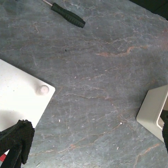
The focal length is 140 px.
the white plate at pixel (5, 91) separation from fingertips:
20 centimetres
